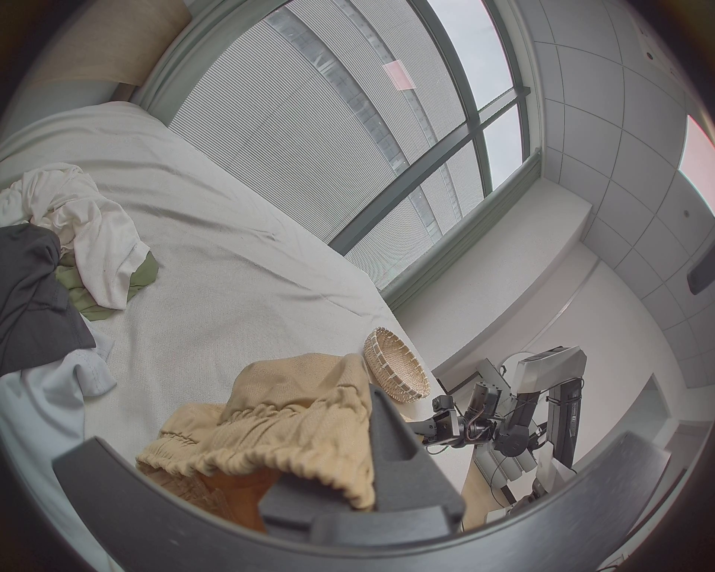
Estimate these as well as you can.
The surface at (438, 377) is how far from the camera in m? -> 2.13 meters
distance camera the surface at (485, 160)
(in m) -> 1.39 meters
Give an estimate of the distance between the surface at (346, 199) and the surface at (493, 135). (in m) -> 1.53 meters
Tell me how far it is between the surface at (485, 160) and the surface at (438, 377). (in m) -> 2.41 meters
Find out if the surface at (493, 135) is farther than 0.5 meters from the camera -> yep
